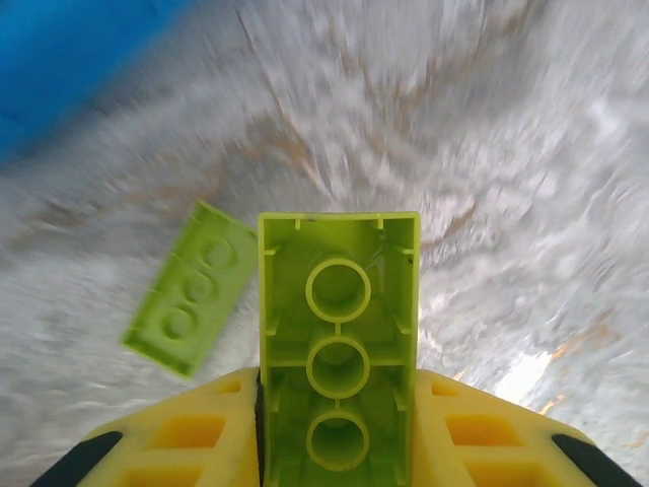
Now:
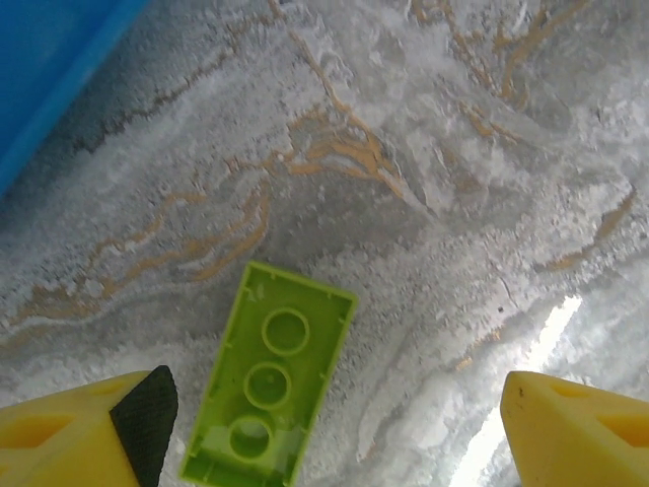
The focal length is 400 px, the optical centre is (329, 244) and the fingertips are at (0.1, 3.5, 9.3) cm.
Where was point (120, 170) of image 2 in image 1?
[123, 131]
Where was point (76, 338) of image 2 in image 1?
[68, 243]
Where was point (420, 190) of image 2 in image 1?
[328, 180]
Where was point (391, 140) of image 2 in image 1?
[314, 145]
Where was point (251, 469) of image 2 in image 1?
[170, 349]
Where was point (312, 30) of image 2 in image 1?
[272, 63]
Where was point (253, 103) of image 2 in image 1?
[224, 103]
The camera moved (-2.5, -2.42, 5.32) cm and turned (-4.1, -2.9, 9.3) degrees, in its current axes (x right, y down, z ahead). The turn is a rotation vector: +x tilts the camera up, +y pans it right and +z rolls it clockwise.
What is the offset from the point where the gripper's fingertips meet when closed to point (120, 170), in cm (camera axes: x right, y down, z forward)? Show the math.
In image 1: (123, 131)
Lens distortion: small
Without the rotation = (123, 131) rotated by (4.1, 2.9, -9.3) degrees = (127, 136)
Parallax in y = 136 - 170 = -34 px
Pixels from centre = 136 - 244 = -108 px
Depth = (focal length × move down - pixels from centre × move ahead) / parallax = (400 × (-2.42) - (-108) × 5.32) / (-34) = (-968 - (-574.56)) / (-34) = -393.44 / (-34) = 11.6 cm
Right of the camera = (x - centre x) × depth / focal length = (120 - 329) × 11.6 / 400 = -6.1 cm
Down from the camera = (y - centre y) × depth / focal length = (170 - 244) × 11.6 / 400 = -2.1 cm
From the fingertips = (right, down, depth) - fingertips = (-6.1, -2.1, 11.6) - (0.1, 3.5, 9.3) = (-6.2, -5.6, 2.3) cm
Between the fingers? no
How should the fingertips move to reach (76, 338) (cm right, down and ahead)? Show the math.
In image 1: (68, 243)
Lens distortion: small
Without the rotation = (68, 243) rotated by (4.1, 2.9, -9.3) degrees = (97, 254)
Parallax in y = 254 - 338 = -84 px
Pixels from centre = 254 - 244 = 10 px
Depth = (focal length × move down - pixels from centre × move ahead) / parallax = (400 × (-2.42) - 10 × 5.32) / (-84) = (-968 - 53.2) / (-84) = -1021.2 / (-84) = 12.2 cm
Right of the camera ≈ -7.9 cm
Down from the camera ≈ 2.9 cm
From the fingertips = (right, down, depth) - fingertips = (-7.9, 2.9, 12.2) - (0.1, 3.5, 9.3) = (-8.0, -0.6, 2.9) cm
Between the fingers? no
